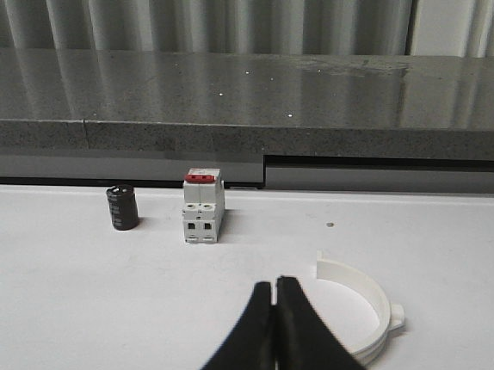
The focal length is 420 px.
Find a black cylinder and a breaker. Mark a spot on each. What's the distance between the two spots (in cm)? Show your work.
Black cylinder: pixel (121, 198), depth: about 47.8 cm
Breaker: pixel (203, 210), depth: about 45.1 cm
Difference across the image: about 9.7 cm
Depth difference = 47.8 - 45.1 = 2.7 cm
Straight-line distance = sqrt(difference across the image^2 + depth difference^2) = sqrt(9.7^2 + 2.7^2) = 10.1 cm
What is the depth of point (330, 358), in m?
0.076
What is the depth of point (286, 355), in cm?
8.7
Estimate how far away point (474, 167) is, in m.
0.569
